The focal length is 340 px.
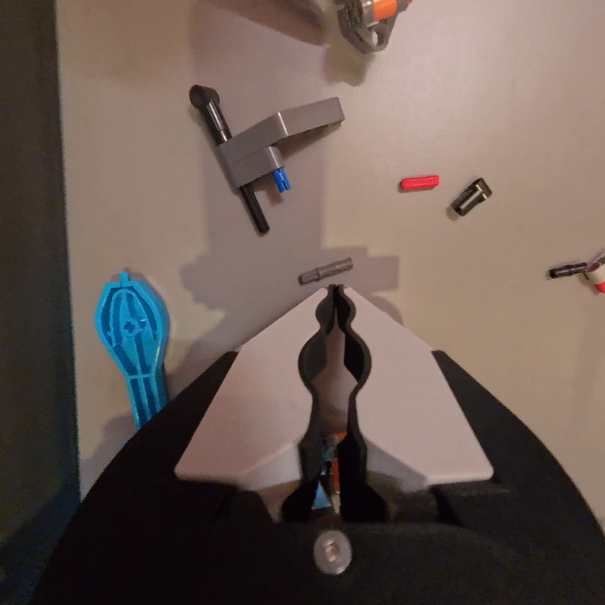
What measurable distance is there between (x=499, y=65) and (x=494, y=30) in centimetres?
1.2

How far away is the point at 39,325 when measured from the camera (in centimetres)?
14.5

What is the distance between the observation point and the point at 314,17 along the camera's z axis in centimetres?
13.1

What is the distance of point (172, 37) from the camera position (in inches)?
5.22

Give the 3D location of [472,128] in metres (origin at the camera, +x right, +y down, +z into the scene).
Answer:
(0.073, -0.074, 0.140)

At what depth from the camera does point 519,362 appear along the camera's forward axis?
0.165 meters

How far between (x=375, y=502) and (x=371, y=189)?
0.466ft

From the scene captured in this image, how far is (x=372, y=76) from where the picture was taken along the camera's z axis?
136 mm

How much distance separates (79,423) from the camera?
0.552 feet

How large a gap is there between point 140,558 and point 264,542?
20 mm

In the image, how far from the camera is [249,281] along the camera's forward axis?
154mm

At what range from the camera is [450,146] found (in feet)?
0.464

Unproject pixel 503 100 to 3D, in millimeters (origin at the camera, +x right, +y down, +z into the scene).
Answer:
(85, -84, 137)

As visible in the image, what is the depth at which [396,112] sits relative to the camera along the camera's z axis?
0.455 ft

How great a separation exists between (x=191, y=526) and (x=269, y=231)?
115mm

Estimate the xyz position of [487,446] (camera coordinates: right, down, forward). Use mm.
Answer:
(39, 30, 64)
